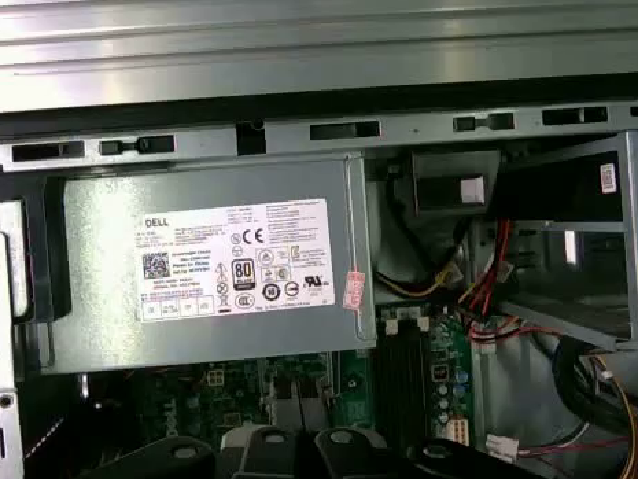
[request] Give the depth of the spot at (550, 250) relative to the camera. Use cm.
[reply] approximately 38.8 cm
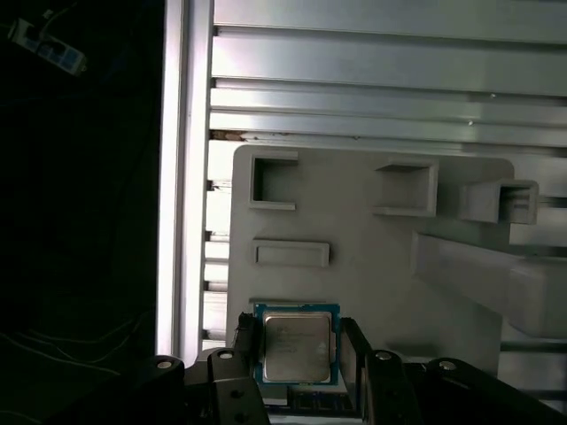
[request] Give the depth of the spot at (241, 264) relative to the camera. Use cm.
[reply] approximately 27.2 cm
